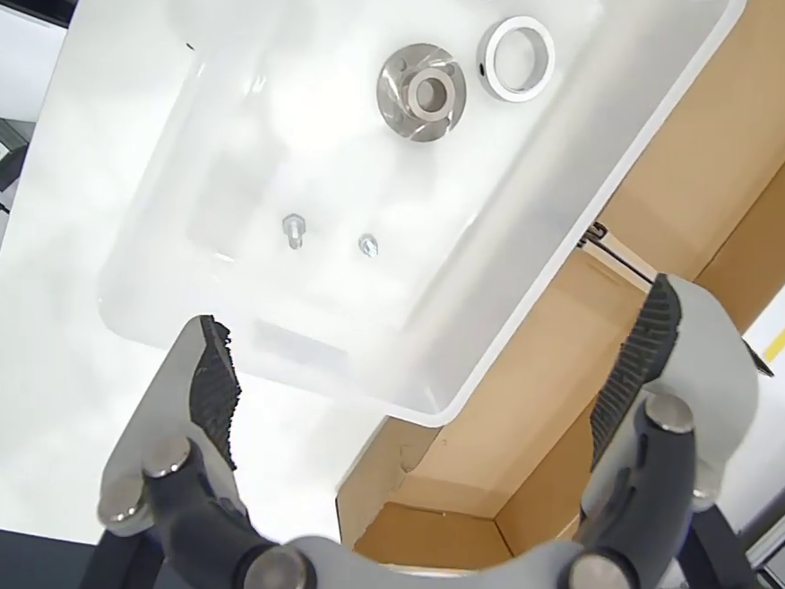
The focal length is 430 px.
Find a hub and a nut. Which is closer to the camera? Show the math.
Hub: pixel (420, 90), depth: about 25.5 cm
Nut: pixel (366, 242), depth: about 30.1 cm
Comparison: 25.5 < 30.1
Closer to the camera: hub
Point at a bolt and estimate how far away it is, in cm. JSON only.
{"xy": [295, 228], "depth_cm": 28.2}
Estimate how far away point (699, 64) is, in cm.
21.3
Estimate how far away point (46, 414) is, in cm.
29.4
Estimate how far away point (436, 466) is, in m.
0.43
